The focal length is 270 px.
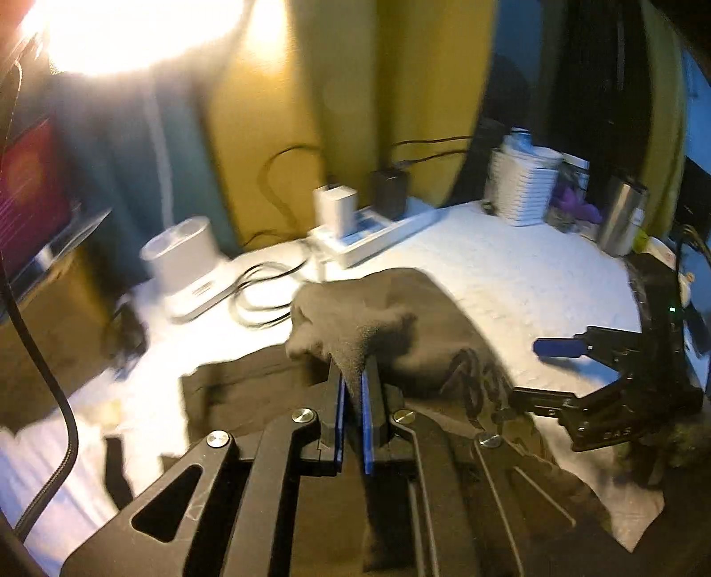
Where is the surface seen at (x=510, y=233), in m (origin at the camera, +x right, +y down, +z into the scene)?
(0.266, -0.101, 0.400)

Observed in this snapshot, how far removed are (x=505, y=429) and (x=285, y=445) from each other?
6.51 inches

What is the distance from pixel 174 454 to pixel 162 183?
0.917 ft

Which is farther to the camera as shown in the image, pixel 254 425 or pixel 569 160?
pixel 569 160

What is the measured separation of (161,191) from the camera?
24.2cm

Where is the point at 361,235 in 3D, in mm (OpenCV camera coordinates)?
(9, -74, 347)

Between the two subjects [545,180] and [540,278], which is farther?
[545,180]

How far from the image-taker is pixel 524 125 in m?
0.36

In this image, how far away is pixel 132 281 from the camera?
0.976ft

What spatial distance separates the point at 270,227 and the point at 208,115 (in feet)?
0.60

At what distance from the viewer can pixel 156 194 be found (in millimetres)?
243

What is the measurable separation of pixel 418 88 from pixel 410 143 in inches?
3.48

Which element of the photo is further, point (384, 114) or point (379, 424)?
point (384, 114)

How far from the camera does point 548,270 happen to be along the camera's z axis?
13.11 inches

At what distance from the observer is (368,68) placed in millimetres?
249

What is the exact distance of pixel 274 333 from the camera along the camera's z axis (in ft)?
0.87

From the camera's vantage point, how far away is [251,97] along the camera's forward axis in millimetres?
212

